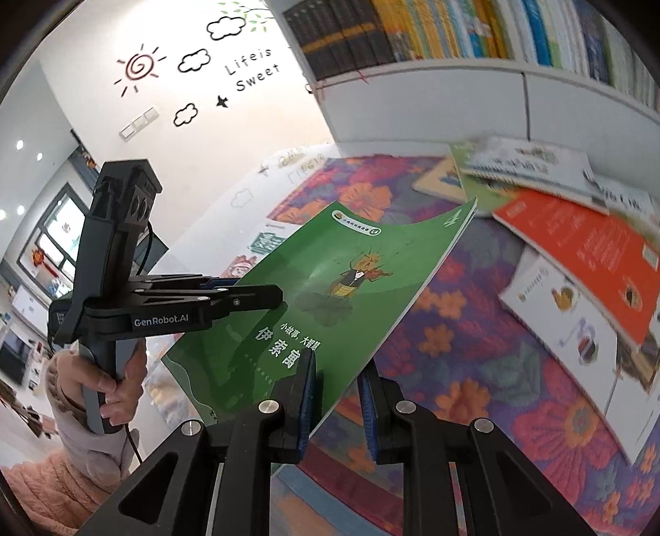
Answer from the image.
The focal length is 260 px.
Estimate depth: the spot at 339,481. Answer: Approximately 15.1 cm
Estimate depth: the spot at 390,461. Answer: Approximately 6.2 cm
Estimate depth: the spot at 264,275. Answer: Approximately 21.4 cm
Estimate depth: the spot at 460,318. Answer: Approximately 21.1 cm
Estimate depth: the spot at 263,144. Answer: Approximately 164.8 cm
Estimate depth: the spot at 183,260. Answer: Approximately 54.6 cm
